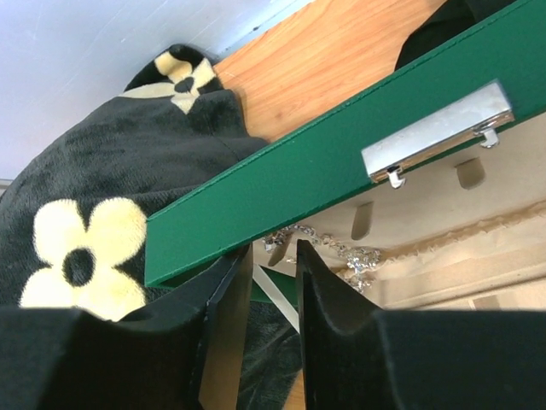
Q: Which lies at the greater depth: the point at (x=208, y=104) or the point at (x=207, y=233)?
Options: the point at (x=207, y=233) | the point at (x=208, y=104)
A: the point at (x=208, y=104)
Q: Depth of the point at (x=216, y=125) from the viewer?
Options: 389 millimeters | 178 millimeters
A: 389 millimeters
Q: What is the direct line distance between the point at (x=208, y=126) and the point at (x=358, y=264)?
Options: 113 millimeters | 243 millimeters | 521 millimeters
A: 243 millimeters
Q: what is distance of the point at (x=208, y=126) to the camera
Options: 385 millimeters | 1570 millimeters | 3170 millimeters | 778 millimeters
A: 385 millimeters
